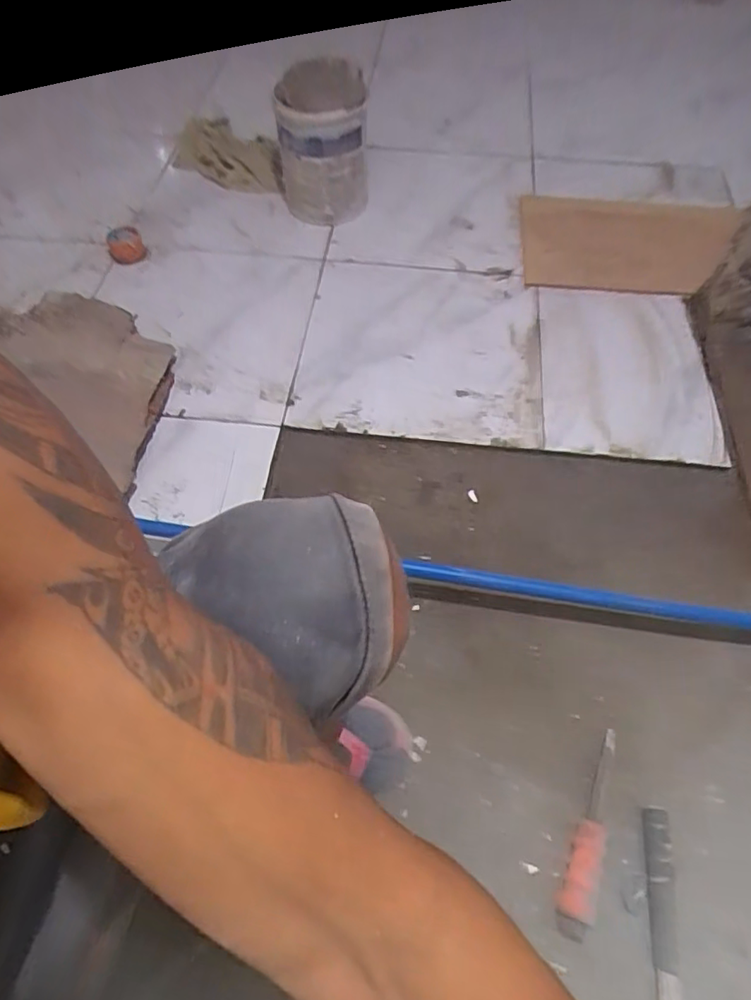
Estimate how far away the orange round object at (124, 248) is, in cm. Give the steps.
Edge pixels: (107, 247), (146, 247)
True span ≈ 7.6 cm
Span in pixels = 146 - 107 = 39 px
Focal length ≈ 560 px
Depth = focal length × true span / span in pixels = 560 × 7.6 / 39 = 109.1 cm
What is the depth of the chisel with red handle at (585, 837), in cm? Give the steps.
Edge pixels: (608, 729), (575, 941)
True span ≈ 22.6 cm
Span in pixels = √((608 - 575)² + (941 - 729)²) = 215 px
Depth = focal length × true span / span in pixels = 560 × 22.6 / 215 = 58.9 cm
